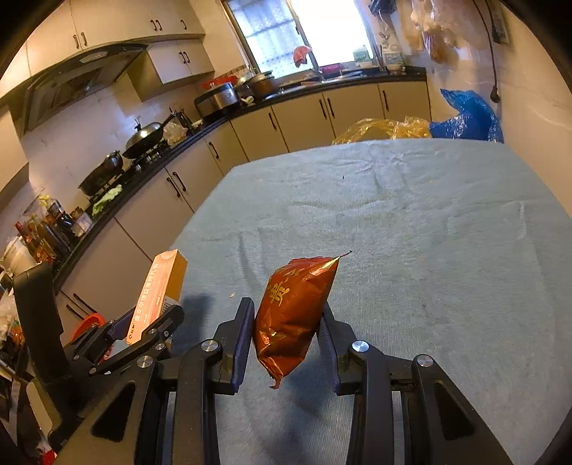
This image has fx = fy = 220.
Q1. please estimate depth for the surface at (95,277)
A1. It's 636 mm away.

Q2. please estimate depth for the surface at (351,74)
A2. It's 1201 mm away.

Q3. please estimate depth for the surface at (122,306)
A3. It's 739 mm away.

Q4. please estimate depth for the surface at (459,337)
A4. It's 121 mm away.

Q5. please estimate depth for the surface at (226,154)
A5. It's 1439 mm away.

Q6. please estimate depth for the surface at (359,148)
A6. It's 395 mm away.

